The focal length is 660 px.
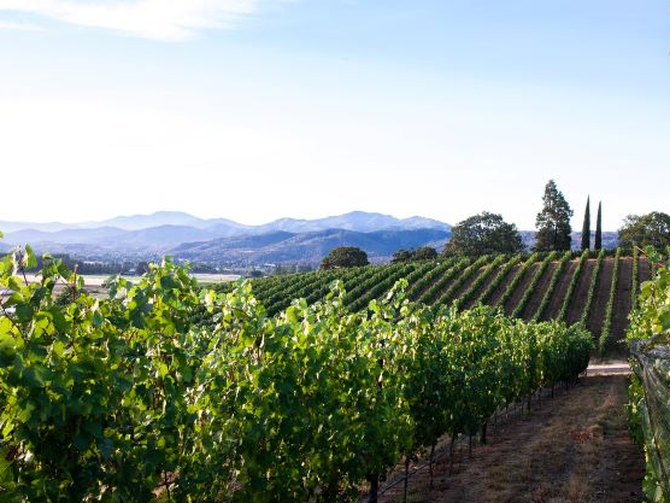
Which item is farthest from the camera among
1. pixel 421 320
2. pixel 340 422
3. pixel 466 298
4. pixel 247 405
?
pixel 466 298

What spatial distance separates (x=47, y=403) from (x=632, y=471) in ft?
36.9

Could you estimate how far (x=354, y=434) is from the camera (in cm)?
711

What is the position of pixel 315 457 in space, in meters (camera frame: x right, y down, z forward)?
(-0.19, 2.01, 6.41)

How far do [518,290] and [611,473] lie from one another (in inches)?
1365

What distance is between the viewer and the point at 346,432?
693 centimetres

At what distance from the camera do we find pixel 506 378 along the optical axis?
14.9 metres

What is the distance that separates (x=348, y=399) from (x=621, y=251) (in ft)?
157

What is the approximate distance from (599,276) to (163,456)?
45.9 meters

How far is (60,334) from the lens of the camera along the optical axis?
363cm

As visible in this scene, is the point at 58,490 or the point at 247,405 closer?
the point at 58,490

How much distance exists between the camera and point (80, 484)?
3724mm

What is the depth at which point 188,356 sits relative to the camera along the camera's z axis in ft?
17.3

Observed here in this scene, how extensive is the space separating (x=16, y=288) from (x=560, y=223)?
69.0 m

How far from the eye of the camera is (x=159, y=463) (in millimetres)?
4384

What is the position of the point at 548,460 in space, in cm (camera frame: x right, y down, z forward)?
(415, 405, 1263)

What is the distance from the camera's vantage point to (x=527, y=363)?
1818 centimetres

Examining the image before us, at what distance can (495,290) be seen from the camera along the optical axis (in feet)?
150

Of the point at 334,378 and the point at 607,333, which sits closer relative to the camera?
the point at 334,378

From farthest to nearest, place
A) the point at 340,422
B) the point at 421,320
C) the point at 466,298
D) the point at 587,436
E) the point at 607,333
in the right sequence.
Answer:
1. the point at 466,298
2. the point at 607,333
3. the point at 587,436
4. the point at 421,320
5. the point at 340,422

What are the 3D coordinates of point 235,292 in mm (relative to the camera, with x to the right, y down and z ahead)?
(-878, 362, 5819)

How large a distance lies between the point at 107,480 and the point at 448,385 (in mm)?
7278
